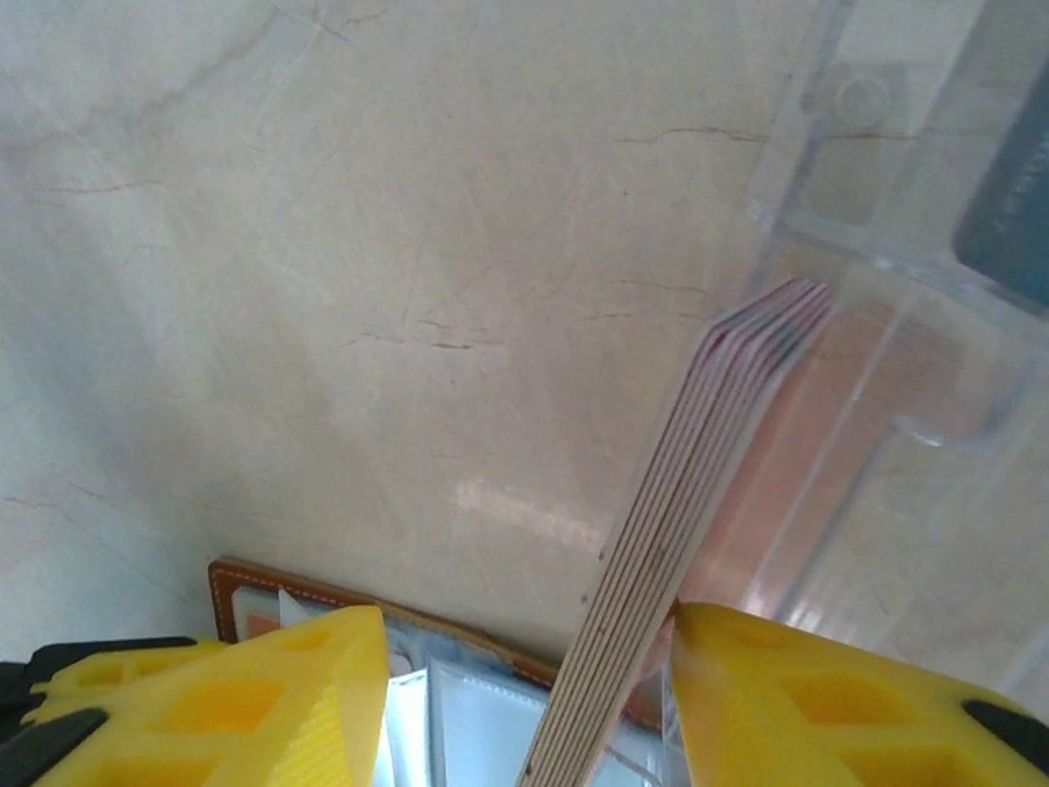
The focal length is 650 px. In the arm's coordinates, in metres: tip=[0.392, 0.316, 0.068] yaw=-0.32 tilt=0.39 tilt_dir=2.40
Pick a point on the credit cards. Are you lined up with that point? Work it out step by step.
Credit cards: pixel (697, 525)
Spot straight below the gripper: (609, 490)
Error right in the picture ≈ 0.023 m
Error up in the picture ≈ 0.023 m (measured in the arm's xy plane; from this camera angle, the point appears below the landing spot)
Picture right, in the arm's axes = (cos(yaw), sin(yaw)) = (cos(-0.32), sin(-0.32)) = (0.949, -0.315)
Picture up, in the arm's axes = (-sin(yaw), cos(yaw)) = (0.315, 0.949)
Move = error right * picture right + error up * picture up = 0.023 * (0.949, -0.315) + 0.023 * (0.315, 0.949) = (0.029, 0.015) m
Goal = tip + move = (0.392, 0.316) + (0.029, 0.015) = (0.421, 0.331) m
Distance to move = sqrt(0.029^2 + 0.015^2) = 0.033 m
Lined up (within 0.02 m)? 0.033 >= 0.02, so no
